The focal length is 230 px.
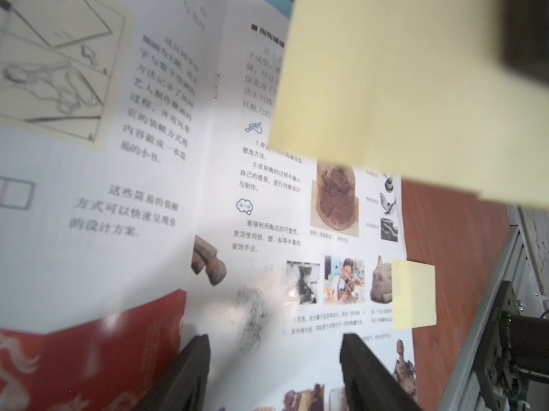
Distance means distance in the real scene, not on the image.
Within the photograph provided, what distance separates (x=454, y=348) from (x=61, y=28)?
0.361m

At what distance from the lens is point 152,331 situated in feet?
0.278

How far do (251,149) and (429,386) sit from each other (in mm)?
239

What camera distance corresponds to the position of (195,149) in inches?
4.12

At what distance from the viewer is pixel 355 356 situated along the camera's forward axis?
80 millimetres

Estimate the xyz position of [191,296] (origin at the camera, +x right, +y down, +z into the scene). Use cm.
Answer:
(-3.5, 3.5, 9.7)

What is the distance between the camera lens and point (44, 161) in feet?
0.249

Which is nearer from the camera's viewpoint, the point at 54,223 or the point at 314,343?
the point at 54,223

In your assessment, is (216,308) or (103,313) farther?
(216,308)

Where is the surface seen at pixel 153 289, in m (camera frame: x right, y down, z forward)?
(-0.046, 0.030, 0.088)

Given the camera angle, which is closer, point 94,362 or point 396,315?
point 94,362

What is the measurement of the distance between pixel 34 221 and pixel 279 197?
9.5 cm

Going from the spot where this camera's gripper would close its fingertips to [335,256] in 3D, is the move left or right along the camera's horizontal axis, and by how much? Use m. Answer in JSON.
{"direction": "right", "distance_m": 0.037}

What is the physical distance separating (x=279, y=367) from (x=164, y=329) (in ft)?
0.199

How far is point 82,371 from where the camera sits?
0.074m

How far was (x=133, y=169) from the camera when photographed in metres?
0.089

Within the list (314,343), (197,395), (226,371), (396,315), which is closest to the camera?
(197,395)

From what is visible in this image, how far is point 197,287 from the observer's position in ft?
0.323

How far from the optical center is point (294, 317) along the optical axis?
123 mm

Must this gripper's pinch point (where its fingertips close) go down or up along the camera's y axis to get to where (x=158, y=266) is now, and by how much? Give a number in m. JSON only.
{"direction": "up", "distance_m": 0.029}

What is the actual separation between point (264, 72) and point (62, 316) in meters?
0.135

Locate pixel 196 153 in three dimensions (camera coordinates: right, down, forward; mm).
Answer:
(-35, -22, 105)

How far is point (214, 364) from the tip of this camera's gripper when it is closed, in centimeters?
3.1

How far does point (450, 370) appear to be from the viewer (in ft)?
0.725

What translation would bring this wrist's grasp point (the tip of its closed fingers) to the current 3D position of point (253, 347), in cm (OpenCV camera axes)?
(-1.2, 1.2, 1.4)

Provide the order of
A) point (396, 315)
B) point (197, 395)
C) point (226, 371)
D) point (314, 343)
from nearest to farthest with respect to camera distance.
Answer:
point (197, 395) < point (226, 371) < point (314, 343) < point (396, 315)

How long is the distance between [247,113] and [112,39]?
0.060 m
